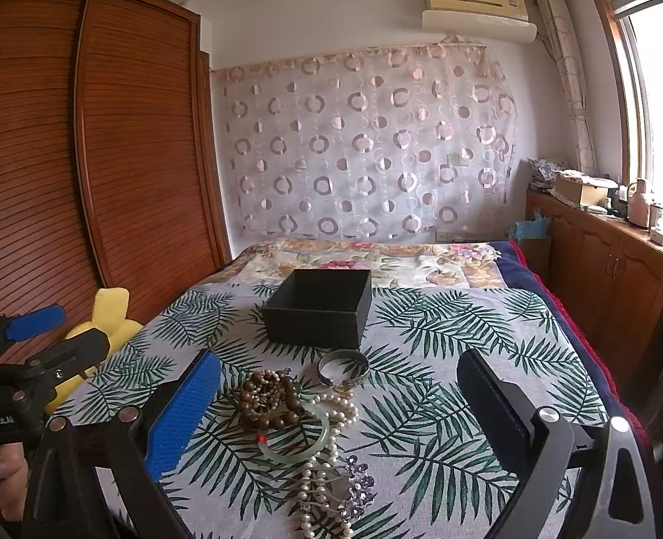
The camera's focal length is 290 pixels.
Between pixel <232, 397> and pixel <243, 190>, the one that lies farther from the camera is pixel <243, 190>.
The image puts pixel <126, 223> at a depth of 0.885m.
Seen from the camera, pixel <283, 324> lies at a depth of 0.372m.
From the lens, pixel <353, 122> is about 1.958m away.
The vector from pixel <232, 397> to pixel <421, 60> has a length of 2.279m.
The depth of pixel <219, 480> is 0.199m.
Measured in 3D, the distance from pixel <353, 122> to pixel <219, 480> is 2.182m.
